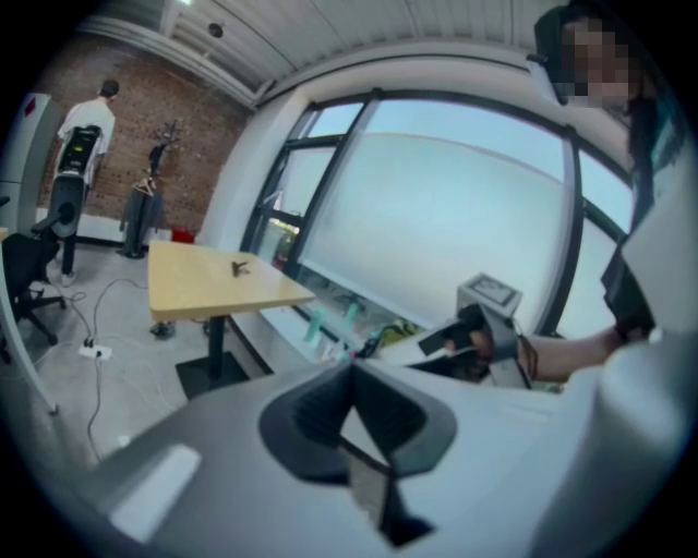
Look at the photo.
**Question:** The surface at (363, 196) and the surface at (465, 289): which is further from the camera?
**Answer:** The surface at (363, 196)

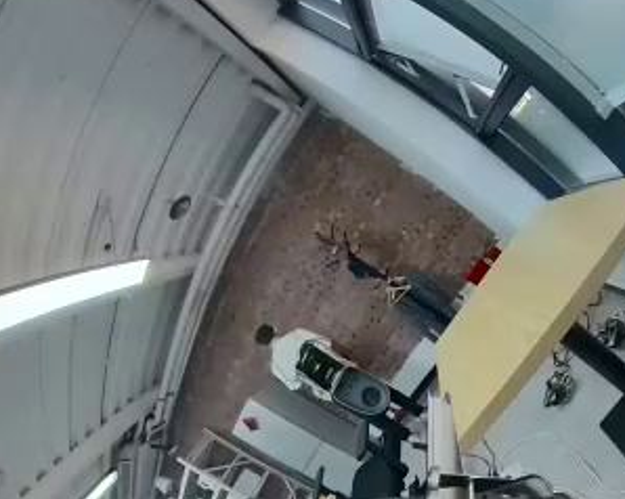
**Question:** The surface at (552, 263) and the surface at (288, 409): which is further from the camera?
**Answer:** The surface at (288, 409)

